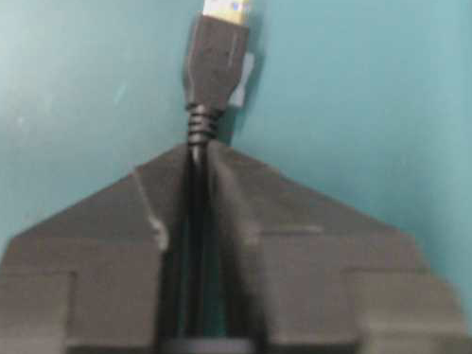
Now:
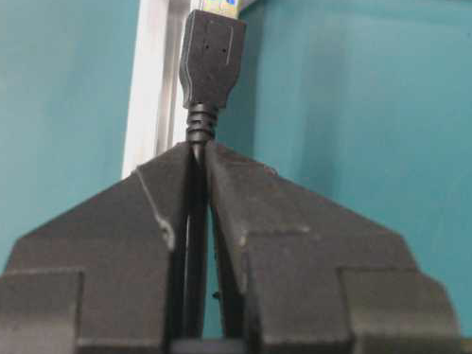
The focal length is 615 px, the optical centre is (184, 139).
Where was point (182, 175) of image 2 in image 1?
on the gripper
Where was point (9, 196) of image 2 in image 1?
[340, 44]
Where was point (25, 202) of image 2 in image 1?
[362, 51]
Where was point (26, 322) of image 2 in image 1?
on the gripper
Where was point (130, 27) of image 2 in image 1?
out of view
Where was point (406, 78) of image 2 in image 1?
out of view
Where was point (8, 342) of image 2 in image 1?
on the gripper
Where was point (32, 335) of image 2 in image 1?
on the gripper
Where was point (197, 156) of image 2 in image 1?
moved
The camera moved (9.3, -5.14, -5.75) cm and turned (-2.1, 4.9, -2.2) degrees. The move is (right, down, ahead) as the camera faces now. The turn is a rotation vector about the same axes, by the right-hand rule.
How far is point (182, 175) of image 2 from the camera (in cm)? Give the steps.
Same point in image 1: it moves with the camera, so can't triangulate
Depth ≈ 12.5 cm
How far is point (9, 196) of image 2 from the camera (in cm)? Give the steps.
Same point in image 1: (340, 44)
Lens distortion: small
Corrected for the turn = (340, 44) rotated by (2.1, -4.9, 2.2) degrees = (290, 28)
Shift in x = 290 - 9 = 281 px
Pixels from centre = 290 - 184 = 106 px
Depth = (focal length · move right - pixels from centre · move ahead) / shift = (615 · 9.3 - 106 · (-5.75)) / 281 = (5719.5 - (-609.5)) / 281 = 6329 / 281 = 22.5 cm
